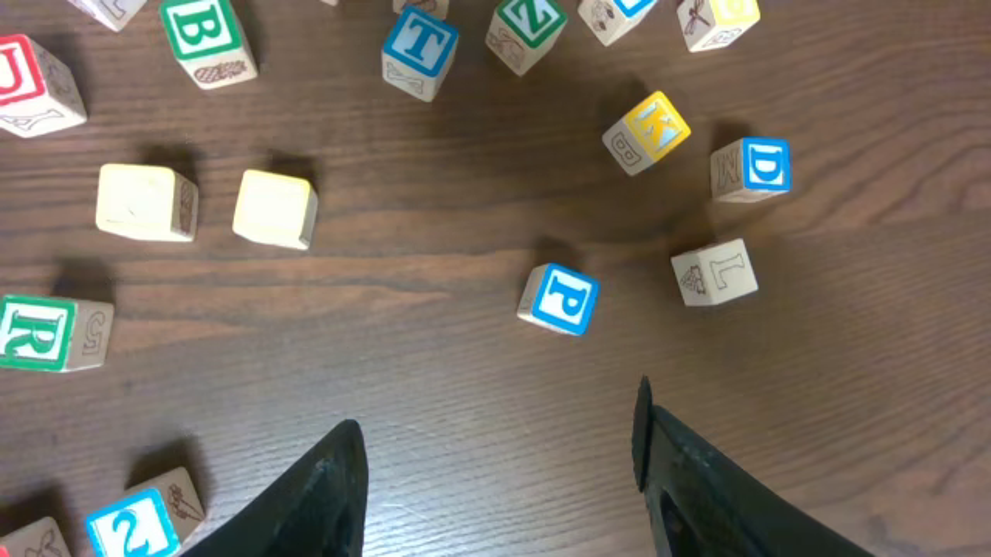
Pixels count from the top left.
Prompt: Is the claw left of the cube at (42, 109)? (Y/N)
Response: N

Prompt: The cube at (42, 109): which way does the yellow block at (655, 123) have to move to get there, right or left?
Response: Left

